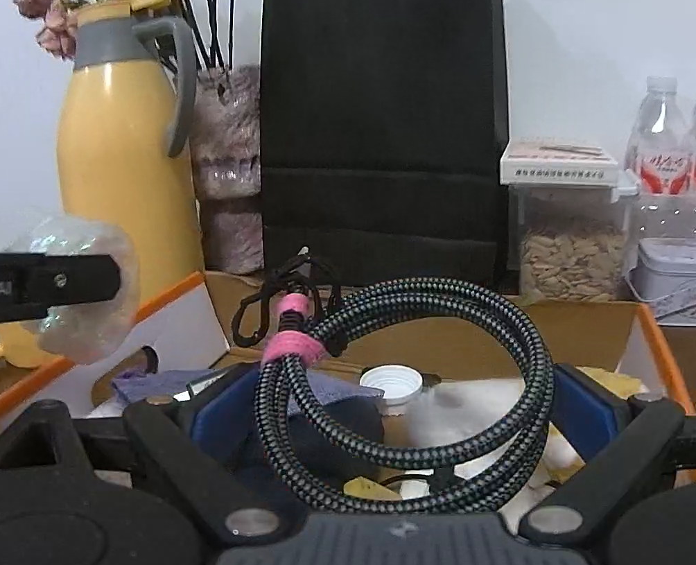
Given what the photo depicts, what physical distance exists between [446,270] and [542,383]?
1.240 ft

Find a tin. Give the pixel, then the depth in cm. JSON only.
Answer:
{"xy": [689, 283], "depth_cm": 38.6}

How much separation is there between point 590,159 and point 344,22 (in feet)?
0.88

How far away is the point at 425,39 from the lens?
431 mm

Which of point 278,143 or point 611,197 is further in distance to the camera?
point 278,143

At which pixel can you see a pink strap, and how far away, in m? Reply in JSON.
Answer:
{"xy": [292, 346], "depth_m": 0.141}

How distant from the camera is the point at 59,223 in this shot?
19.7cm

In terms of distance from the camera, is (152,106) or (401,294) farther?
(152,106)

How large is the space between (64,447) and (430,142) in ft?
1.43

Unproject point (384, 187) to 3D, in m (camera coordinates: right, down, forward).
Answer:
(0.035, -0.092, 0.496)

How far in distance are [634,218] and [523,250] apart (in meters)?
0.13

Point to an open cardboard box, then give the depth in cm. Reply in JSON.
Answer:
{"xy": [660, 349], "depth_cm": 23.6}

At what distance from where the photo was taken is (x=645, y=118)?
0.45 m

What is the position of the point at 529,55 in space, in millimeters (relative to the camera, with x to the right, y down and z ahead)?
(192, -245, 496)

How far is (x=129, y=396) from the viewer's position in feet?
0.89

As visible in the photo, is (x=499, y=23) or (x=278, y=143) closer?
(x=499, y=23)

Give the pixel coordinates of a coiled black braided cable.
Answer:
[407,405]

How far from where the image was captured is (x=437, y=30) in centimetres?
42.2

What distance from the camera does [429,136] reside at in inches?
18.11

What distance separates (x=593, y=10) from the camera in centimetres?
45.0

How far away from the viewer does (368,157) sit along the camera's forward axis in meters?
0.49
